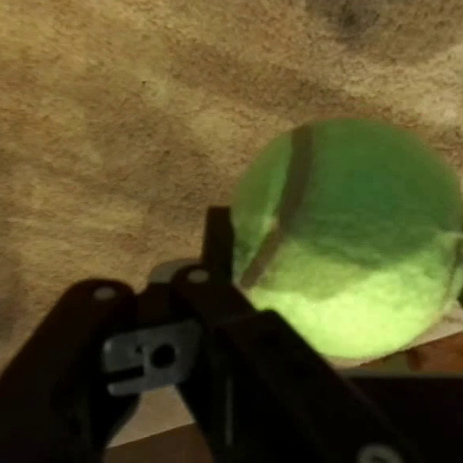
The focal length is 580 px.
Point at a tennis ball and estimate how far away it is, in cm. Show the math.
Location: (361, 188)
Opposite edges: (252, 161), (452, 305)
Size in the image = sqrt((452 - 252)^2 + (305 - 161)^2) = 246 px
Real size ≈ 5.9 cm
Distance = focal length * real size / size in the image = 580 * 5.9 / 246 = 13.9 cm
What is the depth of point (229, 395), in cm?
9.8
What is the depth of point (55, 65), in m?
0.256
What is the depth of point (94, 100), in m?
0.265
